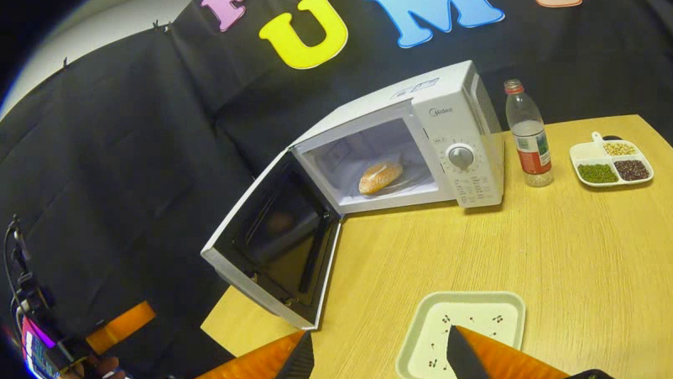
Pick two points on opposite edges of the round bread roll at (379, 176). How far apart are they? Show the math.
True size ≈ 10.7 cm
Endpoints: (358, 188), (400, 165)
Apparent size = √((400 − 358)² + (188 − 165)²) = 48 px
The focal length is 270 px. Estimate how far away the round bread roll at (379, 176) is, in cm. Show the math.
Distance = focal length × true size ÷ apparent size = 270 × 10.7 ÷ 48 = 60.2 cm
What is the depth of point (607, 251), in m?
0.254
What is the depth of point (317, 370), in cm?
33.4
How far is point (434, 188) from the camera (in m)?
0.504
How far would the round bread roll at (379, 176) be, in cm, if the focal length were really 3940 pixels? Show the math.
Distance = focal length × true size ÷ apparent size = 3940 × 10.7 ÷ 48 = 878.3 cm
